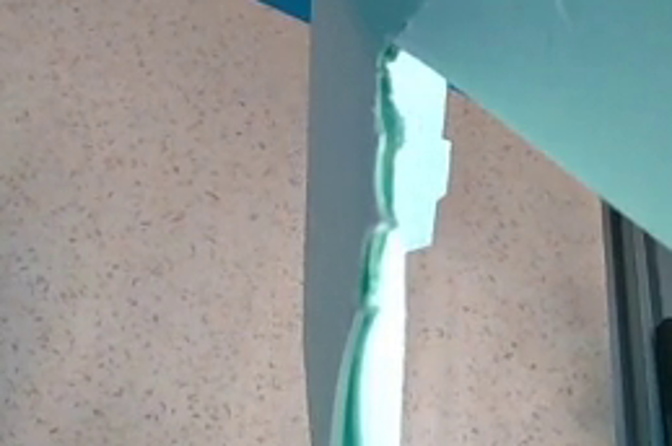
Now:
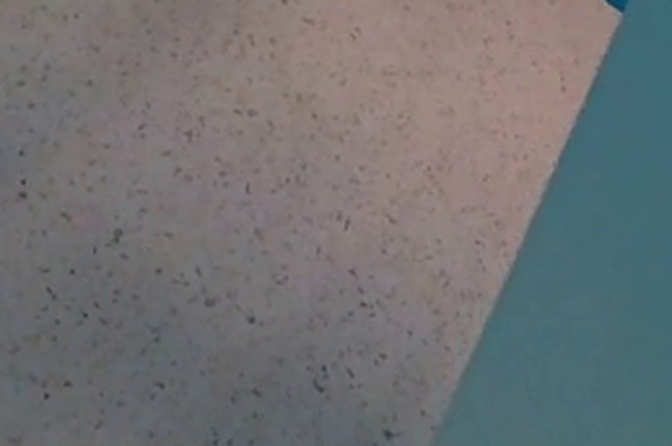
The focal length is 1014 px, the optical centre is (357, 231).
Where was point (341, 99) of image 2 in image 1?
out of view
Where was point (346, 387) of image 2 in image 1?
out of view
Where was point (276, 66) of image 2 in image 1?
out of view
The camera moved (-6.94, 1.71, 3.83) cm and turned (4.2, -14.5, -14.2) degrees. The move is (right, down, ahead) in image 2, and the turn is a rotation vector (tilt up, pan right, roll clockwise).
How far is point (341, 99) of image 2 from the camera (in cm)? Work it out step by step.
In image 1: out of view, so can't triangulate
Depth by eye ≈ 49.3 cm
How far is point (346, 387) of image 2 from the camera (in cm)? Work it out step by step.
In image 1: out of view, so can't triangulate
Depth by eye ≈ 38.9 cm
